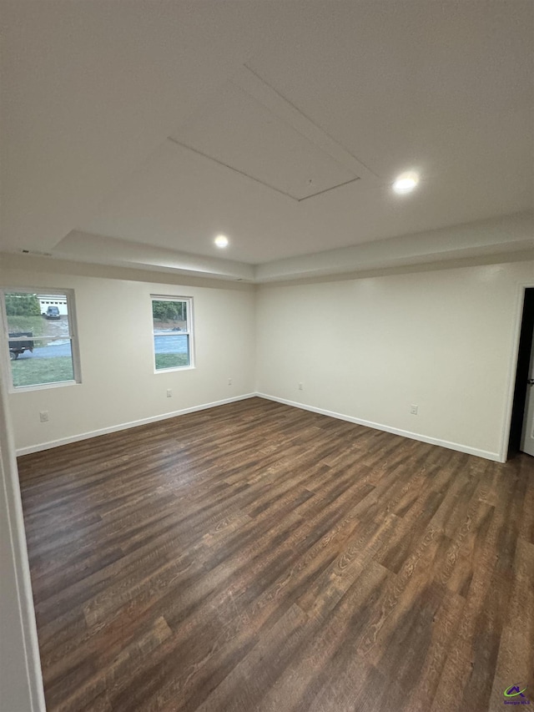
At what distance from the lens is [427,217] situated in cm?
272

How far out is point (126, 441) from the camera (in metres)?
3.79

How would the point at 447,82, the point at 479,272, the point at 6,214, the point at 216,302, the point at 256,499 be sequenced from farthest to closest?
1. the point at 216,302
2. the point at 479,272
3. the point at 256,499
4. the point at 6,214
5. the point at 447,82

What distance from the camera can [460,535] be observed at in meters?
2.19

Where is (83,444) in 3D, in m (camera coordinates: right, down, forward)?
(-2.31, 1.11, 3.68)

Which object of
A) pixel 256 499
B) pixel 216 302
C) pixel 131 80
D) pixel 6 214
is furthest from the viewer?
pixel 216 302

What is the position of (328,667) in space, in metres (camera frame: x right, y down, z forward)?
(0.29, 1.46, 1.37)

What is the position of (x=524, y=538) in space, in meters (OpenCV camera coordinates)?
(1.90, 1.35, 2.15)

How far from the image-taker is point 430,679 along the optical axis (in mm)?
1334

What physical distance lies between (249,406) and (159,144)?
441 centimetres

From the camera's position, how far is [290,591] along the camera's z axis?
68.2 inches

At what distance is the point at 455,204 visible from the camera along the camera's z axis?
2.40 m

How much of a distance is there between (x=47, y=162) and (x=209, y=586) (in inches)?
97.2

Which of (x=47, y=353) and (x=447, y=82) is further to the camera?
(x=47, y=353)

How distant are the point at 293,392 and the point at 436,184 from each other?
391cm

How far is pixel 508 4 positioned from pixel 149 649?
293 cm

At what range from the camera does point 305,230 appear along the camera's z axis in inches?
123

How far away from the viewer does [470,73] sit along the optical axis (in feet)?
3.83

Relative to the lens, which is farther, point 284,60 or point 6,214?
point 6,214

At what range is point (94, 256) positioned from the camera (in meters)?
3.35

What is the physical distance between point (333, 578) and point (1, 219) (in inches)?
130

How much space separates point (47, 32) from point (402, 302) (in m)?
3.93

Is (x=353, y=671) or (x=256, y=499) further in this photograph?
(x=256, y=499)
